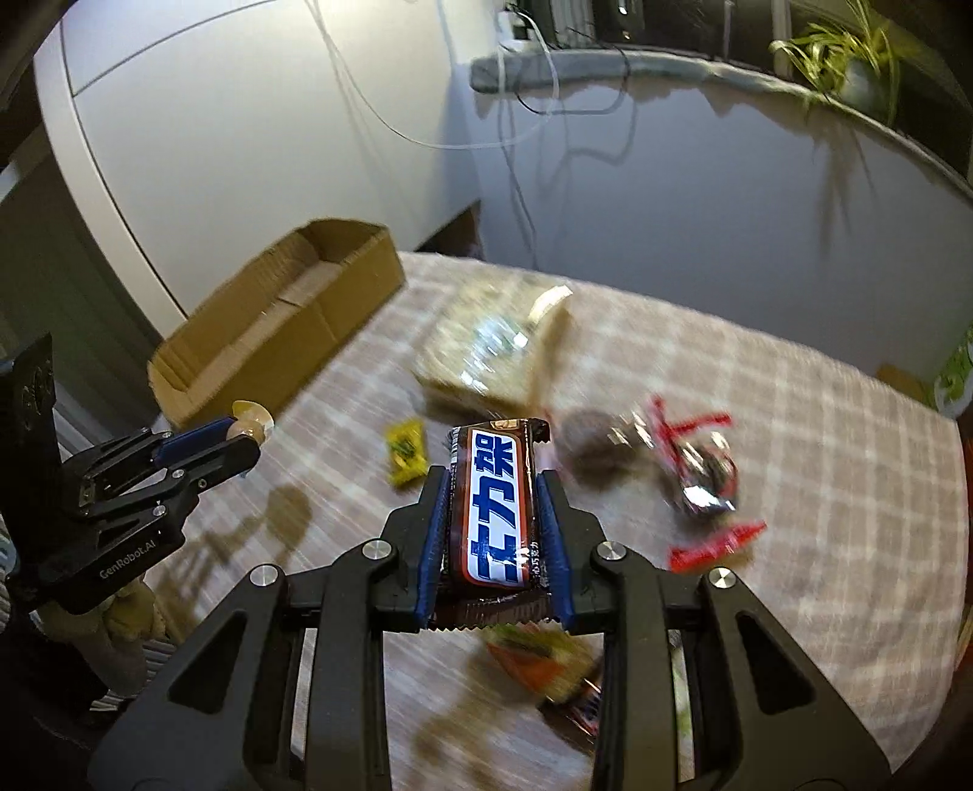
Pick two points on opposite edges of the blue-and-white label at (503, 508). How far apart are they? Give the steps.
Real size: about 1.6 cm
Opposite edges: (468, 507), (523, 509)
Size in the image = sqrt((523 - 468)^2 + (509 - 507)^2) = 55 px
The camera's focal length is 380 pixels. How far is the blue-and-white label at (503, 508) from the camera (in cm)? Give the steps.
Distance from the camera = focal length * real size / size in the image = 380 * 1.6 / 55 = 11.1 cm
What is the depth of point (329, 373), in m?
0.30
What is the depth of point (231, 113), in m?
0.28
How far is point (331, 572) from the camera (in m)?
0.07
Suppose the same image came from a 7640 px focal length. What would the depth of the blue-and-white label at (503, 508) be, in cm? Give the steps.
Distance from the camera = focal length * real size / size in the image = 7640 * 1.6 / 55 = 222.3 cm
